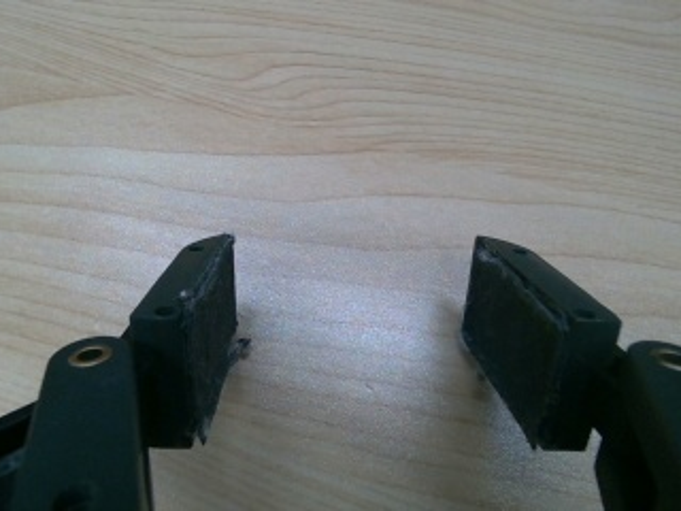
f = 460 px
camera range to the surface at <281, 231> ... 119mm.
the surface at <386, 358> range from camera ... 103mm.
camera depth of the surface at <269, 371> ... 101mm.
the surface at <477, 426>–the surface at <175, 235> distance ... 84mm.
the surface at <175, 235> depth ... 117mm.
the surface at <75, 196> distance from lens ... 121mm.
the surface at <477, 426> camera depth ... 97mm.
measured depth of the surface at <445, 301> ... 111mm.
